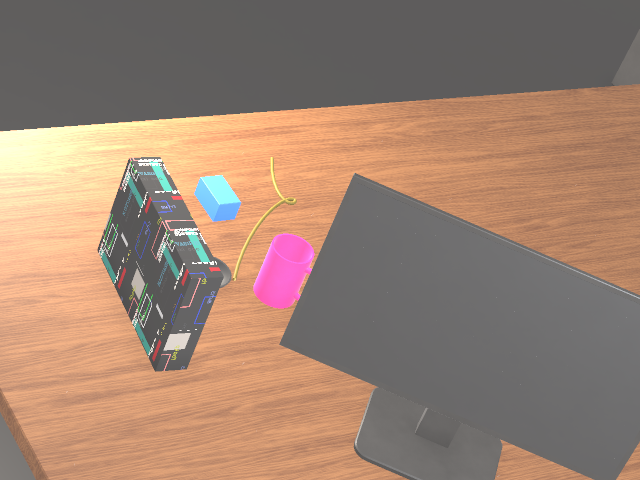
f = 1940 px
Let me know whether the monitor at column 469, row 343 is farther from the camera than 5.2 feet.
yes
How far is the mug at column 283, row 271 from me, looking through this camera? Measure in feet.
10.0 feet from the camera.
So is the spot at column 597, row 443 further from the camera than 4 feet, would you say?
yes
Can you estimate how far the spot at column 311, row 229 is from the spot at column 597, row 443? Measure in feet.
The distance is about 2.2 feet.
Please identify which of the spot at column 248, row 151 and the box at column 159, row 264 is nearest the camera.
The closer one is the box at column 159, row 264.
